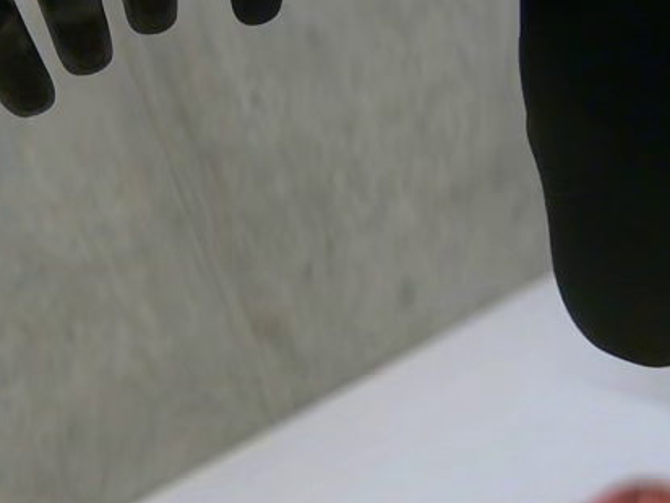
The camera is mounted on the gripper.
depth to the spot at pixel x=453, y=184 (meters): 0.830
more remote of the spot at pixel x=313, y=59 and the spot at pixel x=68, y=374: spot at pixel x=313, y=59
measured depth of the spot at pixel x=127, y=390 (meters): 0.650
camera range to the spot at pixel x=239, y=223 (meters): 0.701
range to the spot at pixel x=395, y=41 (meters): 0.783
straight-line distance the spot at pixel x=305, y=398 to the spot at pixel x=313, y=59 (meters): 0.393
